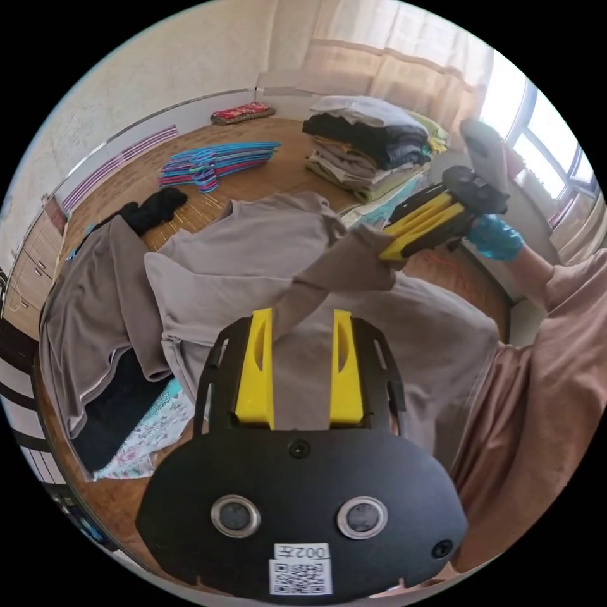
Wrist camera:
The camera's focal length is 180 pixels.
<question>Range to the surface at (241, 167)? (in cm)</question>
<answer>52.6</answer>
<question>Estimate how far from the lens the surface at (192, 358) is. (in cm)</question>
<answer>24.0</answer>
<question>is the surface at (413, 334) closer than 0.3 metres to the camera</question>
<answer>yes</answer>
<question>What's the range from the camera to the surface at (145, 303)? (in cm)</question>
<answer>24.7</answer>
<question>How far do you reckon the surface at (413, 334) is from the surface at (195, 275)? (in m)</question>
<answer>0.397</answer>
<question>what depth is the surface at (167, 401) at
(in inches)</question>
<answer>10.1</answer>
